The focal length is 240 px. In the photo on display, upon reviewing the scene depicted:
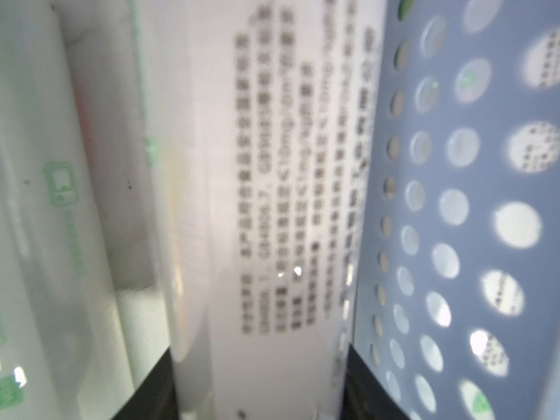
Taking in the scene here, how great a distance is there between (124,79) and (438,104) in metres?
0.11

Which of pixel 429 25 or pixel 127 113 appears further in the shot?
pixel 127 113

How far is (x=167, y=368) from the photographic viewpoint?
0.07 meters

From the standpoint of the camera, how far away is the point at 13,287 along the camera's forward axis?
2.43 inches

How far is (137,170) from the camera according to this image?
0.322 ft

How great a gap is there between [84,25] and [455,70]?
0.407 feet

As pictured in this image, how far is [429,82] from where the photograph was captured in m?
0.07

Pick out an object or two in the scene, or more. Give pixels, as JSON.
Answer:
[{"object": "white roll", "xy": [261, 218]}]

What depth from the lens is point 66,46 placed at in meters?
0.08

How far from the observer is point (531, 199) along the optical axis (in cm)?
5.7

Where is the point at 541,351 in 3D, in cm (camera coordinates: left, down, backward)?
(-6.0, 3.1, -5.9)

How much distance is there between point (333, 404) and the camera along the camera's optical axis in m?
0.07

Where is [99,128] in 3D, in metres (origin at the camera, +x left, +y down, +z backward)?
(0.074, -0.031, -0.091)

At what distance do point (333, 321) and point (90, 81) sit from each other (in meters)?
0.12

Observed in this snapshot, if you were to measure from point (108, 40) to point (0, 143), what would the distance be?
52 millimetres

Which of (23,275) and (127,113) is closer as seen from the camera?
(23,275)

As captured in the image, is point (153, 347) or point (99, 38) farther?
point (153, 347)

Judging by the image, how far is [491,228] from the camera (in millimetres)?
64
